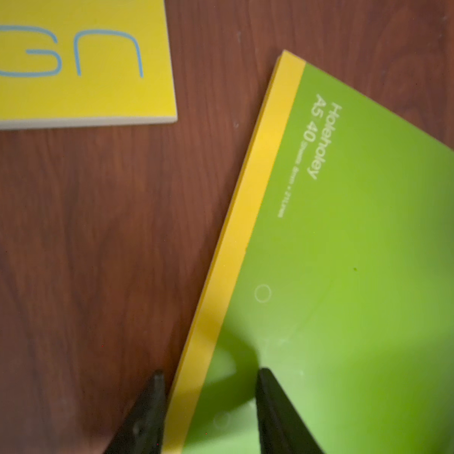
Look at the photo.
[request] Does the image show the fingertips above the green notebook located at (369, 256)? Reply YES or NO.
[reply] NO.
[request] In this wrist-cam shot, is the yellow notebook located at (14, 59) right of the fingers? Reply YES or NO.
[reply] NO
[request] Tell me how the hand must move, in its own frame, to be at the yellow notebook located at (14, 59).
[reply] Shift 6.2cm to the left, 9.7cm up and 2.9cm forward.
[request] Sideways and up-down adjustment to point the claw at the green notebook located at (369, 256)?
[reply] Approximately 6.7cm to the right and 2.8cm up.
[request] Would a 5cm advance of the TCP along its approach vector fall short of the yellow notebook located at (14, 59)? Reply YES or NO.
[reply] NO
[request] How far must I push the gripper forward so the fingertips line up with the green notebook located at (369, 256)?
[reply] I'd say 3.2cm.
